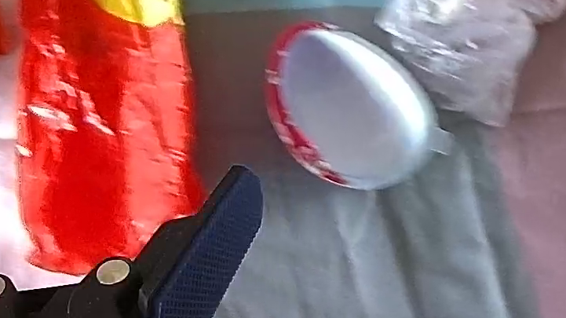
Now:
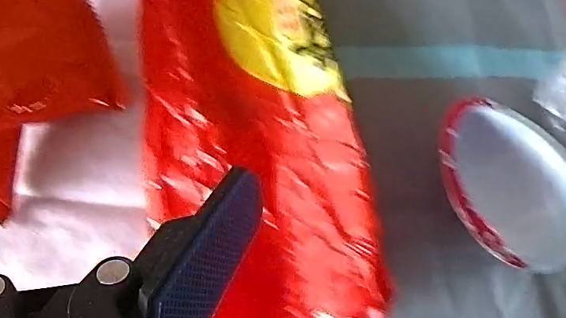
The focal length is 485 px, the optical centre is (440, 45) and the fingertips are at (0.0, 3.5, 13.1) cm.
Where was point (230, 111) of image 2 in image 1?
[88, 45]
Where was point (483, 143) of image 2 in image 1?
[315, 63]
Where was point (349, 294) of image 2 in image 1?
[162, 201]
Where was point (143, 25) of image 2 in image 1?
out of view
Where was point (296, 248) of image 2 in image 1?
[127, 162]
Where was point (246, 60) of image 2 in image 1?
[106, 0]
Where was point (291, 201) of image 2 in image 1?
[130, 121]
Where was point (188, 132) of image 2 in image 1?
[51, 64]
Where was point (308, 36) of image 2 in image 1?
out of view
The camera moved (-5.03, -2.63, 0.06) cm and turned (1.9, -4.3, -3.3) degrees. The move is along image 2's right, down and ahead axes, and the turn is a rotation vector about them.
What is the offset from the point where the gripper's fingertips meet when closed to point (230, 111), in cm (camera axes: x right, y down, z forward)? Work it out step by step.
In image 1: (88, 45)
Lens distortion: too large to triangulate
Depth by eye ≈ 16.1 cm
Right of the camera ≈ -7.5 cm
Down from the camera ≈ 2.4 cm
Offset = (right, down, depth) − fingertips = (-7.5, 2.4, 16.1) − (0.0, 3.5, 13.1) = (-7.5, -1.1, 3.0) cm
If I closed now, would that point be between the fingertips? no
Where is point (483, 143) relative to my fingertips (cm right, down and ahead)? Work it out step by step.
In image 1: (315, 63)
Lens distortion: small
Corrected for the turn = (315, 63) rotated by (-1.9, 4.3, 3.3) degrees = (352, 73)
Parallax in x = 352 − 483 = -131 px
Pixels from centre = 352 − 440 = -88 px
Depth = (focal length × move right − pixels from centre × move ahead) / parallax = (485 × (-5.03) − (-88) × 0.06) / (-131) = (-2439.55 − (-5.28)) / (-131) = -2434.27 / (-131) = 18.6 cm
Right of the camera = (x − centre x) × depth / focal length = (483 − 440) × 18.6 / 485 = 1.6 cm
Down from the camera = (y − centre y) × depth / focal length = (143 − 45) × 18.6 / 485 = 3.8 cm
Offset = (right, down, depth) − fingertips = (1.6, 3.8, 18.6) − (0.0, 3.5, 13.1) = (1.6, 0.3, 5.5) cm
If I closed now, would that point be between the fingertips? no
